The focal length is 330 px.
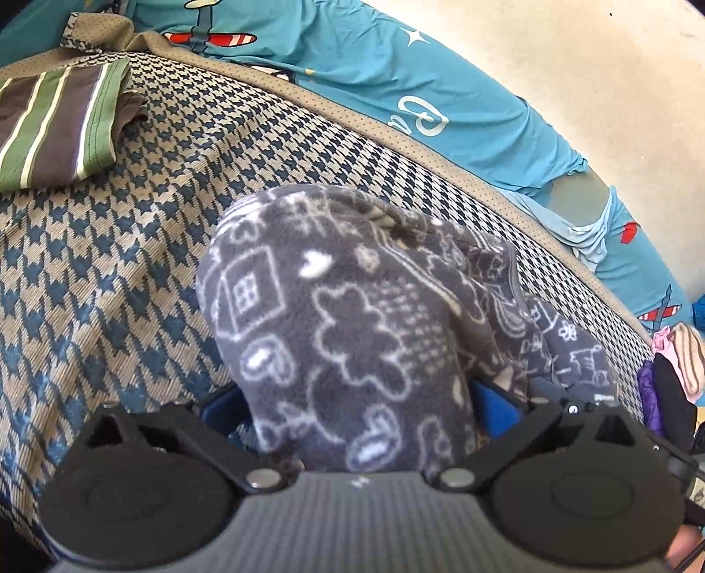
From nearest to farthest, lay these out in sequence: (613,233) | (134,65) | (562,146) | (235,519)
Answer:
(235,519) < (134,65) < (562,146) < (613,233)

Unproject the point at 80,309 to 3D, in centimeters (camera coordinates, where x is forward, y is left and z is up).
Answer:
(12.2, 14.2, -0.3)

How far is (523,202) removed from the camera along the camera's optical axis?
1.527 feet

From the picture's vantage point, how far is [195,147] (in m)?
0.236

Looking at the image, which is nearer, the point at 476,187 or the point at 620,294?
the point at 476,187

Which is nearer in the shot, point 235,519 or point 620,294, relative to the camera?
point 235,519

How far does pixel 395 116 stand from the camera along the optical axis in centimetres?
41.7

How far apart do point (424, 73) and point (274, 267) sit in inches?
17.38

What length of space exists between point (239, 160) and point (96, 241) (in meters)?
0.151

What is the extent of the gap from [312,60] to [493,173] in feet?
1.062

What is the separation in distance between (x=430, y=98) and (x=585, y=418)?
1.534ft

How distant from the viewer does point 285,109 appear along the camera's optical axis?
354mm

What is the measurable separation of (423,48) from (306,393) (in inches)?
19.38

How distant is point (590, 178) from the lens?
0.453 metres

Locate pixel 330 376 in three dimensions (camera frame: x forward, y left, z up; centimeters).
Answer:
(9.2, 0.8, -2.1)

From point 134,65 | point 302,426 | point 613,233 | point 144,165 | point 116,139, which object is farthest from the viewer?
point 613,233

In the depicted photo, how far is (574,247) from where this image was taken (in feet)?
1.658

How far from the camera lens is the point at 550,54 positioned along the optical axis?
0.375 m

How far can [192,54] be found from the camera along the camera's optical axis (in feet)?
1.071

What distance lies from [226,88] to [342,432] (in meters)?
0.414

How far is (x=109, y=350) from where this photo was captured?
4.71 inches

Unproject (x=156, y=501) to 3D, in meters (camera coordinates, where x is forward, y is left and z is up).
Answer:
(0.046, 0.040, -0.039)

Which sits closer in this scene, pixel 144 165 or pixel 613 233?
pixel 144 165
